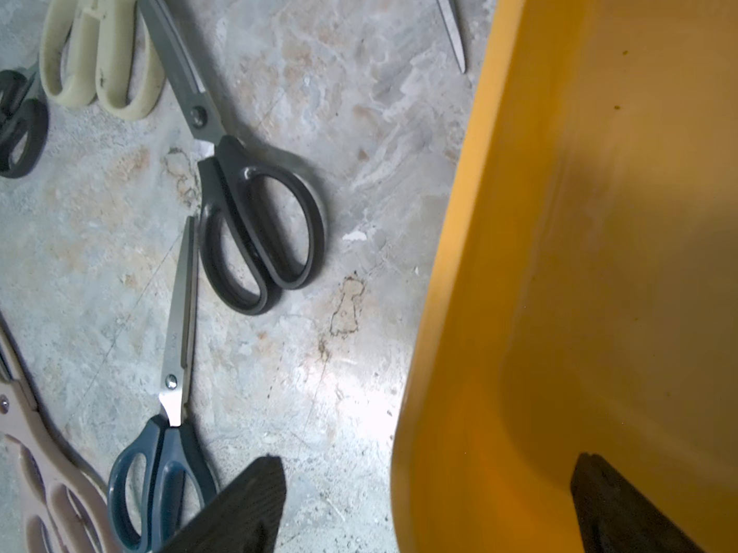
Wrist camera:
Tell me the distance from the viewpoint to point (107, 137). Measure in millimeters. ~215mm
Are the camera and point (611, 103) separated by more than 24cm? nope
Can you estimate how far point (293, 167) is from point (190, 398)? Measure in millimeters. ~125mm
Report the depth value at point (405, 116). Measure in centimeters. ~14.2cm
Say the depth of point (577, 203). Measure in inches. ~4.3in
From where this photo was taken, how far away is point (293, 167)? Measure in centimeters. ~16.7cm
